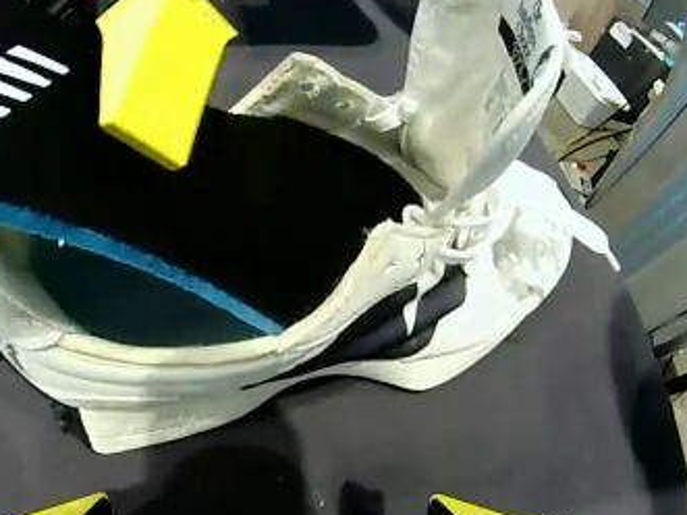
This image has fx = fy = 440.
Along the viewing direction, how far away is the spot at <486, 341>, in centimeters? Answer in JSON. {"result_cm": 20.3}
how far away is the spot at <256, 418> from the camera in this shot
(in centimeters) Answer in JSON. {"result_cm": 18.6}
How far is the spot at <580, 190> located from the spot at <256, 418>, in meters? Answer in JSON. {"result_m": 1.045}
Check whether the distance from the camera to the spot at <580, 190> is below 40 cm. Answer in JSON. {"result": false}
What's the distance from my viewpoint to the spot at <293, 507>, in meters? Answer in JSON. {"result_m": 0.169}
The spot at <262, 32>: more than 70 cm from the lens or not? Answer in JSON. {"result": false}
